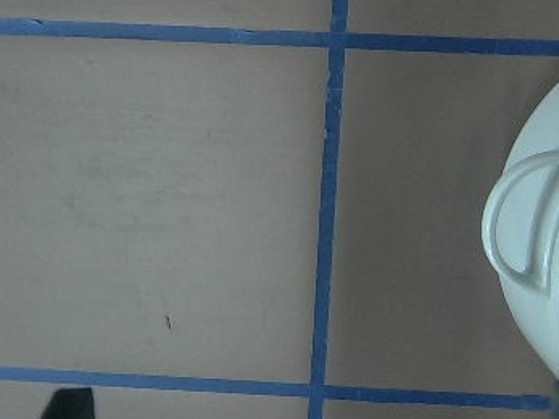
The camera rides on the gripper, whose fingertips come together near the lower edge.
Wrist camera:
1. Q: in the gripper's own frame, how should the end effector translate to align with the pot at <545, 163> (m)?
right by 0.122 m and up by 0.024 m
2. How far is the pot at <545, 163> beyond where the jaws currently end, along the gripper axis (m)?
roughly 0.193 m
